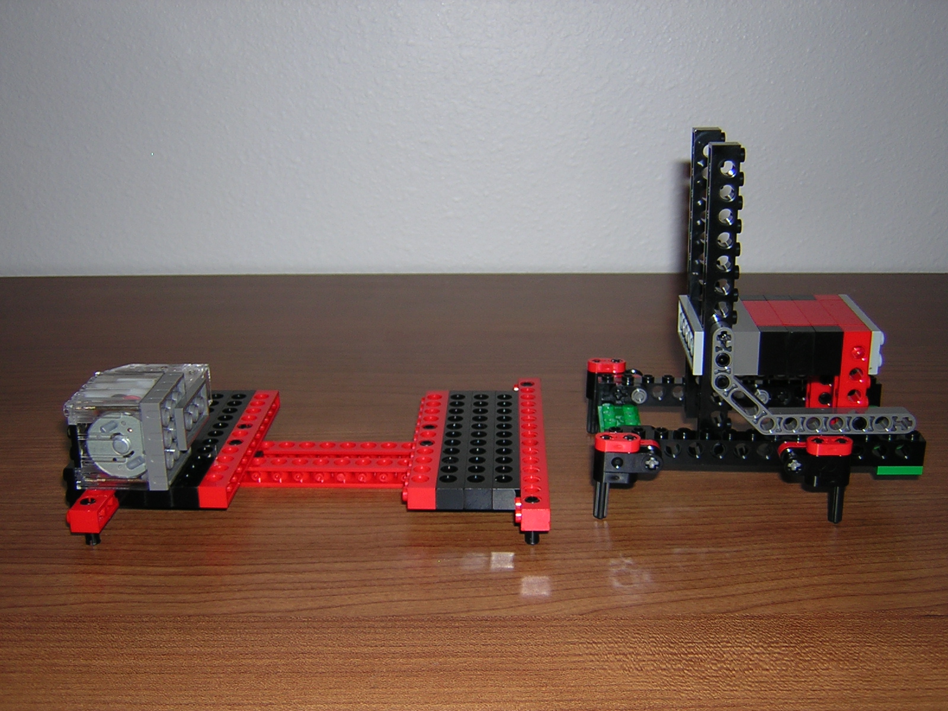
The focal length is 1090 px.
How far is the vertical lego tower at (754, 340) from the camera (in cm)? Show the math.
Edges: (717, 127), (717, 470)
Actual span ≈ 12.6 cm
Span in the image = 470 - 127 = 343 px
Distance = focal length × actual span / span in the image = 1090 × 12.6 / 343 = 40.0 cm
